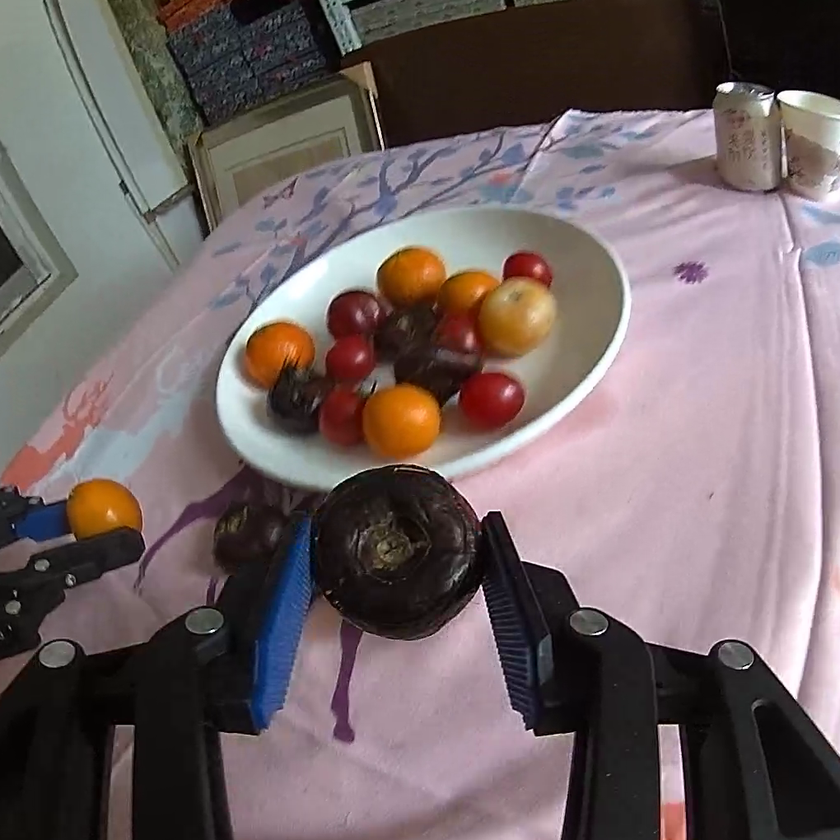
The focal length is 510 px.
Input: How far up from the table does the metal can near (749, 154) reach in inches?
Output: 3.3
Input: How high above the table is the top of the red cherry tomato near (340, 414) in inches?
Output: 1.3
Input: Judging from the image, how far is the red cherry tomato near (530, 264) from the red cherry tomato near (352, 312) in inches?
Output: 4.5
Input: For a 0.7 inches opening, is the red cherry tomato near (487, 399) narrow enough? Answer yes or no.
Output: no
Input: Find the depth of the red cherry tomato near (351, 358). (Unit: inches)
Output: 11.6
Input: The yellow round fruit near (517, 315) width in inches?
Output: 1.8
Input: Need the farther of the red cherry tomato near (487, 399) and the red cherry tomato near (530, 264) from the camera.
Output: red cherry tomato near (530, 264)
